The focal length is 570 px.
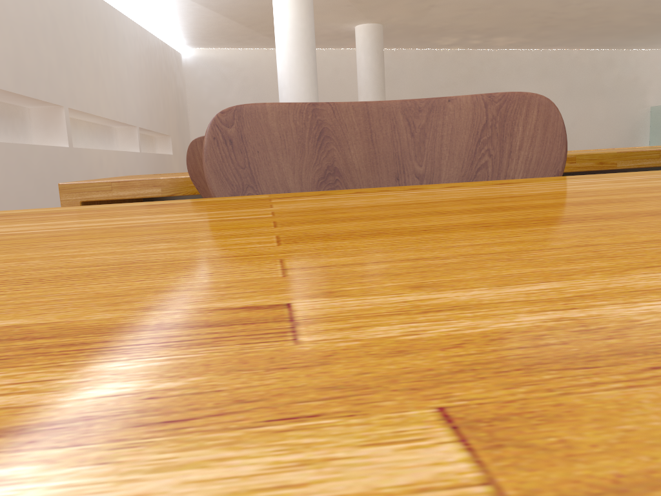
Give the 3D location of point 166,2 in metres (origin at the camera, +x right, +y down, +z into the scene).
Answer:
(-2.04, -3.05, 7.12)

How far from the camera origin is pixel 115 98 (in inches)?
199

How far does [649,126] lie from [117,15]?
33.0 ft

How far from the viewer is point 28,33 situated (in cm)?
321

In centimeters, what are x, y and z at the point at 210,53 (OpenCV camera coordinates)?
(-210, -341, 1004)

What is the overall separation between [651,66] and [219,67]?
322 inches

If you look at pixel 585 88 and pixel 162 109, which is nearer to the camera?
pixel 162 109

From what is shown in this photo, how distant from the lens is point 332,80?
10339 millimetres

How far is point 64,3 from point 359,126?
158 inches

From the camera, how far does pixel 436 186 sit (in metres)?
0.44

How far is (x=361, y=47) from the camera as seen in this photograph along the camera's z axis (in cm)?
867

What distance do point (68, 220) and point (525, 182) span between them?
309 mm

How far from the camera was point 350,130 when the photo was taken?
611 millimetres

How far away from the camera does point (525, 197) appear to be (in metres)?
0.30

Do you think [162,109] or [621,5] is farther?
[621,5]

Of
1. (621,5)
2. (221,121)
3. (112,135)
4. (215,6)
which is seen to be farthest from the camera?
(621,5)

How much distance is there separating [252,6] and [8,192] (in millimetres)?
5494

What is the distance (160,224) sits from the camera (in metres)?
0.26

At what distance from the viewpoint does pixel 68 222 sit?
299mm

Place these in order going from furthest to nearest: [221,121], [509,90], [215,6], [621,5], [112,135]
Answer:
[509,90] → [621,5] → [215,6] → [112,135] → [221,121]

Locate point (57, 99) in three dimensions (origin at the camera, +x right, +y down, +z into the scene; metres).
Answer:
(-1.71, -0.93, 3.60)

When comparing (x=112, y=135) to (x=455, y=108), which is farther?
(x=112, y=135)

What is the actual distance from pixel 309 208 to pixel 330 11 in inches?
326
